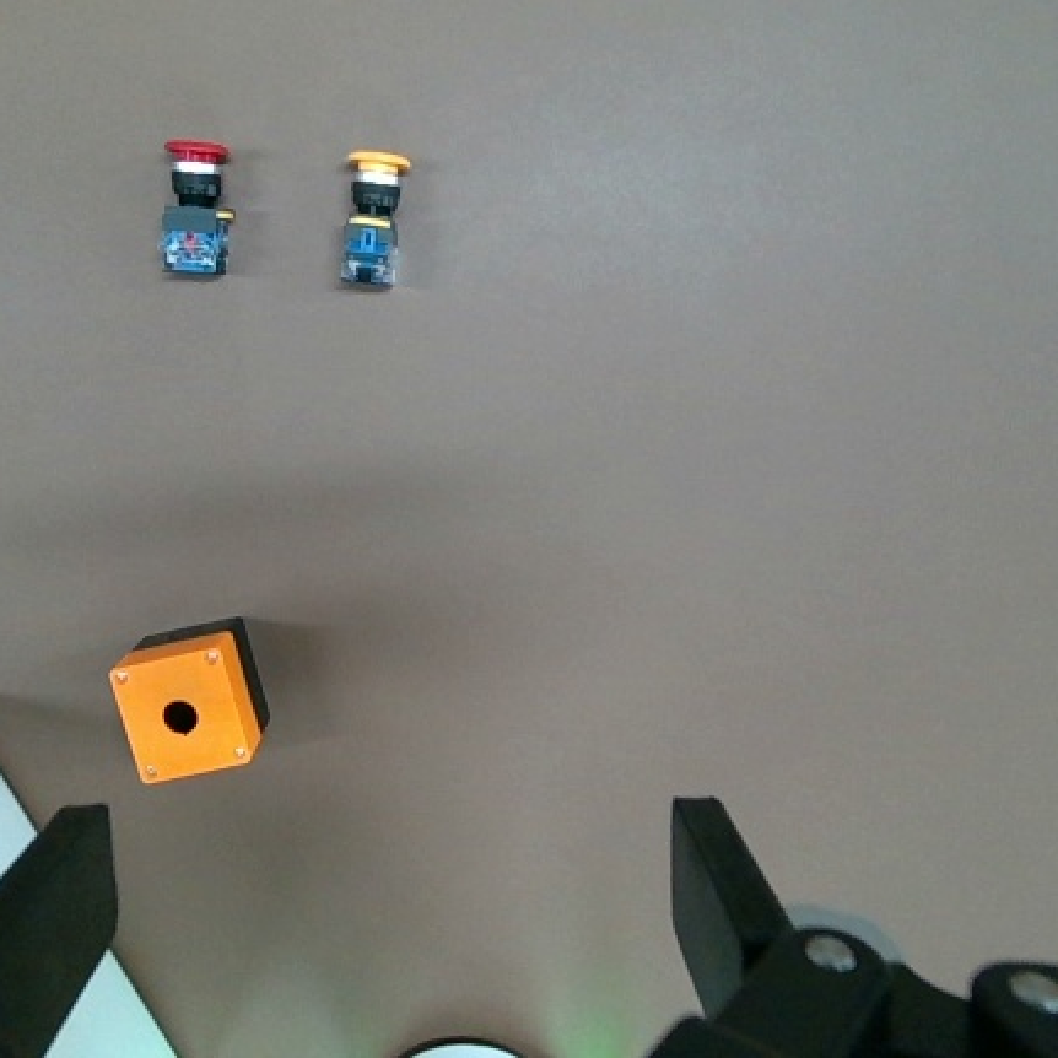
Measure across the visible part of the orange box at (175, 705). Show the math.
Actual size ≈ 8.6 cm
Endpoints: (124, 720), (258, 683)
Size in pixels = sqrt((258 - 124)^2 + (720 - 683)^2) = 139 px
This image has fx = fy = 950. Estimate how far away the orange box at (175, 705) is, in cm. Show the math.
Distance from the camera = focal length * actual size / size in pixels = 950 * 8.6 / 139 = 58.8 cm
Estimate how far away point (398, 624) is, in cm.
64.4
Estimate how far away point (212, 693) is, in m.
0.588
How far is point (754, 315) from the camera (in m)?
0.606
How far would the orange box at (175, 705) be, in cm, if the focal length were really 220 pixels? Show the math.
Distance from the camera = focal length * actual size / size in pixels = 220 * 8.6 / 139 = 13.6 cm
